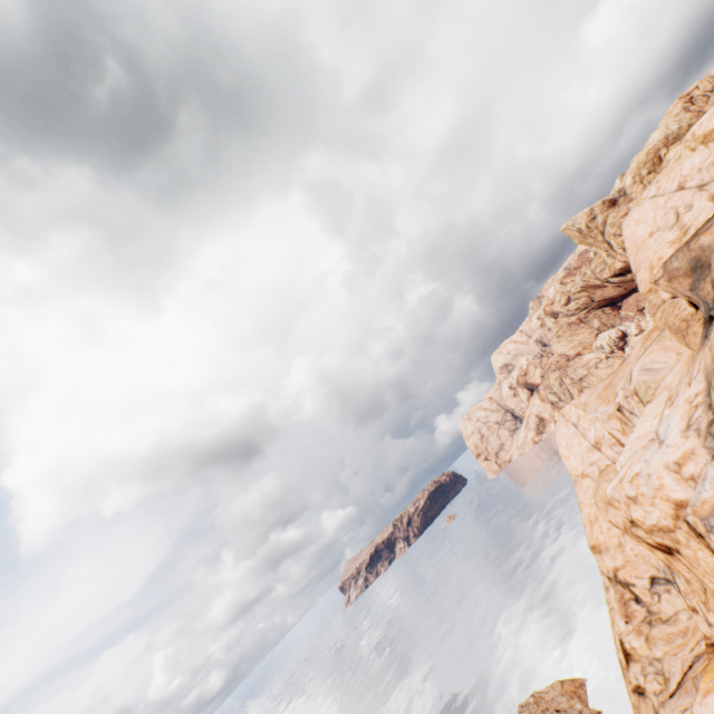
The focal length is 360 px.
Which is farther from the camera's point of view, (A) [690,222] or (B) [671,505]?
(A) [690,222]

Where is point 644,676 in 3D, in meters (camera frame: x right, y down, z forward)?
(23.40, 26.03, 29.08)

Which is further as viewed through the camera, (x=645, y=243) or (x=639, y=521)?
(x=645, y=243)

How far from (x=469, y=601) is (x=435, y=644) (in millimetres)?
10356

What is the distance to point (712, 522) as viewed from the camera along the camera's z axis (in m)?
9.84

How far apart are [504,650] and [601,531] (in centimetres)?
2921

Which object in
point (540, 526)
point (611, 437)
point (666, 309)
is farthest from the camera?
point (540, 526)

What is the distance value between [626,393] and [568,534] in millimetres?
49538

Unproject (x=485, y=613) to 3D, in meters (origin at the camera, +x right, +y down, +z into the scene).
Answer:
(23.24, 46.17, 64.38)

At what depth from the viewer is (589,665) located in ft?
122

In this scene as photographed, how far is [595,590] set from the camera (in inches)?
1795

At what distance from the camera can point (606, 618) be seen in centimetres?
4031

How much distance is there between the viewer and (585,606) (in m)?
44.7

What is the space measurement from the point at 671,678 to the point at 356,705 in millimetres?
78884

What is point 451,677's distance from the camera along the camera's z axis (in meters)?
56.4

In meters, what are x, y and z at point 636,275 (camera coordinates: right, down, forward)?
(22.38, -6.57, 28.59)

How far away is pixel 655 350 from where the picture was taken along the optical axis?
23.1m

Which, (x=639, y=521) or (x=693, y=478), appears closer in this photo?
(x=693, y=478)

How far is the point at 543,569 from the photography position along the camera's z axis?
6012 centimetres

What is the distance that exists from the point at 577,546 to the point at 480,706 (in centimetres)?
2714

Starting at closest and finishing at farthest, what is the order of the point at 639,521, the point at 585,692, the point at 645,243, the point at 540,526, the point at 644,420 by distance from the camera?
the point at 639,521, the point at 644,420, the point at 645,243, the point at 585,692, the point at 540,526

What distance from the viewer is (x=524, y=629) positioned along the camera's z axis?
50938 millimetres

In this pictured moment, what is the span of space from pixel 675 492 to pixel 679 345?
14.7 meters
